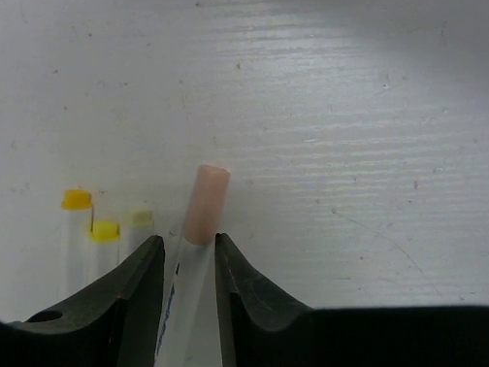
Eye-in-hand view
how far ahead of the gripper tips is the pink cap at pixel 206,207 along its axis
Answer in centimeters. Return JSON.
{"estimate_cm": 1.2}
